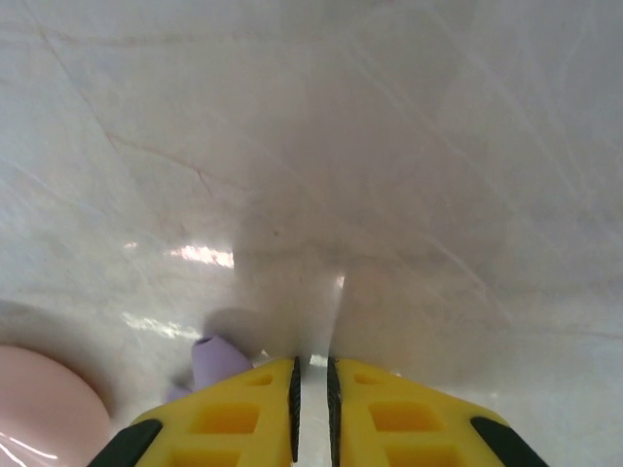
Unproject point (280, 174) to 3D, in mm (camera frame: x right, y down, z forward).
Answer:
(-5, -11, 69)

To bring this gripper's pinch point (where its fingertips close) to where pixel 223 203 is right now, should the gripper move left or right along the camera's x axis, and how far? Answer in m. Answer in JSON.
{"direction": "left", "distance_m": 0.018}

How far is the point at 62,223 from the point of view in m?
0.081

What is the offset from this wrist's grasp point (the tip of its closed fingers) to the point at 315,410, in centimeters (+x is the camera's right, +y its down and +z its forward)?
(0.1, 1.1, 0.8)

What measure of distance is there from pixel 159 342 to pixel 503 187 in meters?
0.085

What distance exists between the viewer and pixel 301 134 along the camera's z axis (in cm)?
6.5

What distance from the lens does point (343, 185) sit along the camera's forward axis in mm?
68

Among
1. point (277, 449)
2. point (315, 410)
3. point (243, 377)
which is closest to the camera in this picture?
point (277, 449)

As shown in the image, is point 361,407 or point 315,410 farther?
point 315,410

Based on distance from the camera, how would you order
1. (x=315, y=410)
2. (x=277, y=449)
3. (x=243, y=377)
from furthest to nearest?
(x=315, y=410), (x=243, y=377), (x=277, y=449)

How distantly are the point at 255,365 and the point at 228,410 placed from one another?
2.6 cm

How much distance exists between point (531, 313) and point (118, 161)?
8.7cm

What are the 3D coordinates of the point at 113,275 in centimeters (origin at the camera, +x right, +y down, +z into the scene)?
(-4.4, 0.9, 8.7)

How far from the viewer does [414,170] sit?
0.065 meters

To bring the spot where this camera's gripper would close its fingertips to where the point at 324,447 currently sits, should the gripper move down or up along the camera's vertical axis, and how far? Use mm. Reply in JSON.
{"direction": "down", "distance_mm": 26}

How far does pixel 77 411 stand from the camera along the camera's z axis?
0.099m

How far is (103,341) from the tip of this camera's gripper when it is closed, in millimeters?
55

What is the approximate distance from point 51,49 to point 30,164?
0.024 m

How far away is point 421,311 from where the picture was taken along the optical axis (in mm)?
80

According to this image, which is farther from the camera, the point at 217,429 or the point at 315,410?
the point at 315,410

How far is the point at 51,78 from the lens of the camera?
6.6 cm

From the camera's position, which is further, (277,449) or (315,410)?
(315,410)

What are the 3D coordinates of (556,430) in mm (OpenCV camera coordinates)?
(61, 48, 93)

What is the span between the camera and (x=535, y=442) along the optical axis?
0.096m

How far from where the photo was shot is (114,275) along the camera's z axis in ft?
0.284
